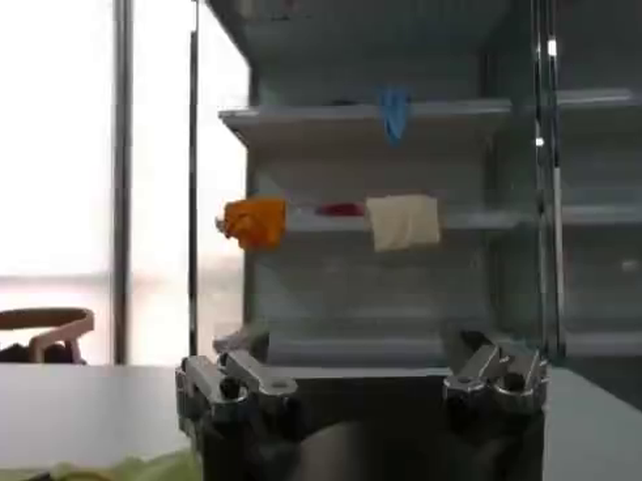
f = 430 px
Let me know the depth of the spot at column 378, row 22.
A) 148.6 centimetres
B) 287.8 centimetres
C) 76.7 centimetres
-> A) 148.6 centimetres
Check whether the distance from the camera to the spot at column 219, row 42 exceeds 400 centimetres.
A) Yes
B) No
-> B) No
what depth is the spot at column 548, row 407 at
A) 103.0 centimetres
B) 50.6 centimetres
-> B) 50.6 centimetres
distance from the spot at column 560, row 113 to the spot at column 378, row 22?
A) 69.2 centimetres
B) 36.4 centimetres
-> A) 69.2 centimetres
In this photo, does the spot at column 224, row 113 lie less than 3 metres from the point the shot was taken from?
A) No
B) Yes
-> B) Yes
